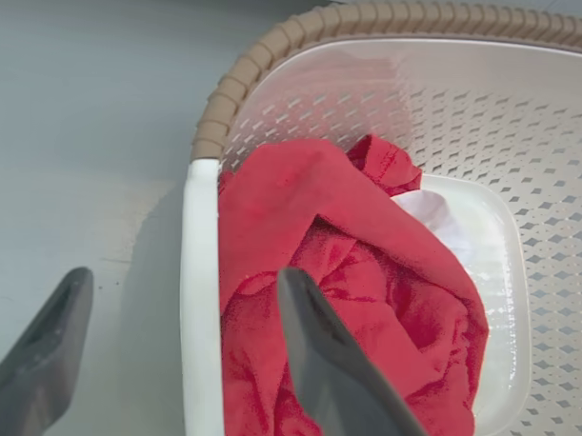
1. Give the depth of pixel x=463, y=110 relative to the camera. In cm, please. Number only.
26.1
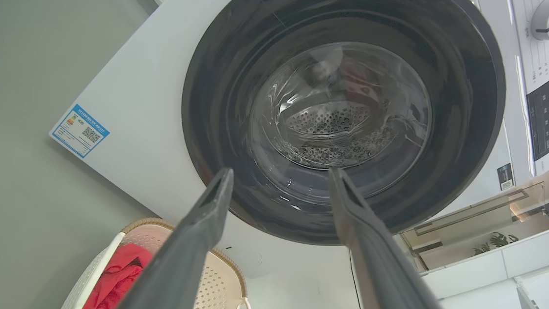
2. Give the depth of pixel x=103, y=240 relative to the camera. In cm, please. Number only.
47.4
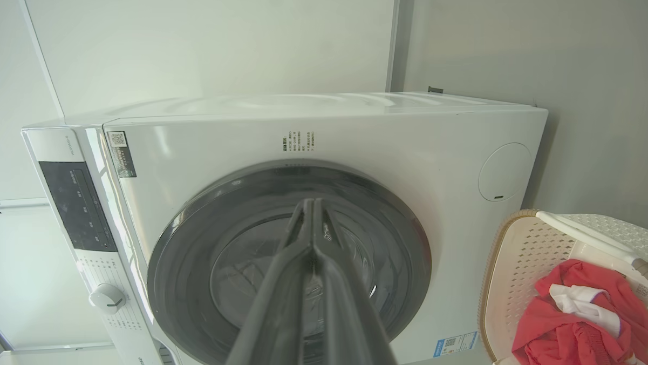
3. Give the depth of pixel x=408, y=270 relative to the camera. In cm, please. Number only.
46.4
